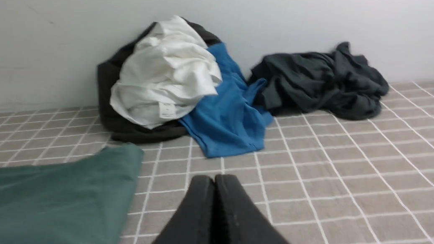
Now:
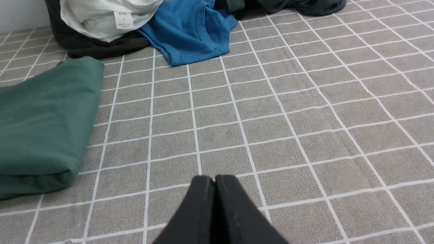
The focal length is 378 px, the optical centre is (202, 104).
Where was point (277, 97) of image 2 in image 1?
[311, 202]
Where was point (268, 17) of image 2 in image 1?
[304, 116]
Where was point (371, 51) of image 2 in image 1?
[406, 162]
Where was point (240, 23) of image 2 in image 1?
[275, 120]
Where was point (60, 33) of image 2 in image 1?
[106, 116]
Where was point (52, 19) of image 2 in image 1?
[101, 103]
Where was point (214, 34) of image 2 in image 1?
[250, 129]
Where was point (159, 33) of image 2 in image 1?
[198, 123]
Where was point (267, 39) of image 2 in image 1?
[302, 139]
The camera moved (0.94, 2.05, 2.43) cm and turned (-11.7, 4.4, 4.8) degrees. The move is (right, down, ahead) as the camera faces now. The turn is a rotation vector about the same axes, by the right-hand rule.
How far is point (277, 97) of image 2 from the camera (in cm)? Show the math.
In image 1: (311, 202)
Lens distortion: small
With the camera's turn undone = (311, 202) rotated by (11.7, -4.4, -4.8) degrees = (282, 114)
Disparity in y = 114 − 97 = 17 px
Pixels from centre = 114 − 104 = 10 px
Depth = (focal length × move down − pixels from centre × move ahead) / disparity = (378 × 2.05 − 10 × 2.43) / 17 = (774.9 − 24.3) / 17 = 750.6 / 17 = 44.2 cm
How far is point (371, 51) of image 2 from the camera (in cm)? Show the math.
In image 1: (406, 162)
Lens distortion: small
With the camera's turn undone = (406, 162) rotated by (11.7, -4.4, -4.8) degrees = (370, 68)
Disparity in y = 68 − 51 = 17 px
Pixels from centre = 68 − 104 = -36 px
Depth = (focal length × move down − pixels from centre × move ahead) / disparity = (378 × 2.05 − (-36) × 2.43) / 17 = (774.9 − (-87.48)) / 17 = 862.38 / 17 = 50.7 cm
